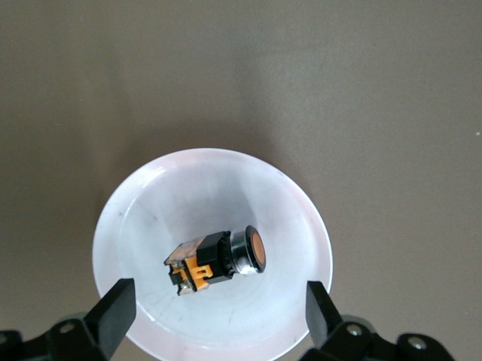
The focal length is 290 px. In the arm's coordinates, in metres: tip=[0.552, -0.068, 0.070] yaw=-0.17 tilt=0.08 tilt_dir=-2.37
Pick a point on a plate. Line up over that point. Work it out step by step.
Plate: pixel (127, 211)
Going straight down, the gripper lands at: (228, 260)
Offset right in the picture ~ -0.083 m
Offset up in the picture ~ 0.024 m
Picture right, in the arm's axes = (cos(yaw), sin(yaw)) = (cos(-0.17), sin(-0.17)) = (0.986, -0.169)
Picture up, in the arm's axes = (-sin(yaw), cos(yaw)) = (0.169, 0.986)
Move = offset right * picture right + offset up * picture up = -0.083 * (0.986, -0.169) + 0.024 * (0.169, 0.986) = (-0.078, 0.038) m
New position = tip + move = (0.552, -0.068) + (-0.078, 0.038) = (0.474, -0.030) m
Length of the move = sqrt((-0.078)**2 + 0.038**2) = 0.087 m
Lined up already (within 0.02 m)? 0.087 >= 0.02, so no
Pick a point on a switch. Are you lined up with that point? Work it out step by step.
Switch: pixel (219, 259)
Going straight down, the gripper lands at: (228, 260)
Offset right in the picture ~ -0.006 m
Offset up in the picture ~ 0.000 m
Picture right, in the arm's axes = (cos(yaw), sin(yaw)) = (cos(-0.17), sin(-0.17)) = (0.986, -0.169)
Picture up, in the arm's axes = (-sin(yaw), cos(yaw)) = (0.169, 0.986)
Move = offset right * picture right + offset up * picture up = -0.006 * (0.986, -0.169) + 0.000 * (0.169, 0.986) = (-0.006, 0.001) m
New position = tip + move = (0.552, -0.068) + (-0.006, 0.001) = (0.546, -0.067) m
Length of the move = sqrt((-0.006)**2 + 0.001**2) = 0.006 m
Lined up (within 0.02 m)? 0.006 < 0.02, so yes
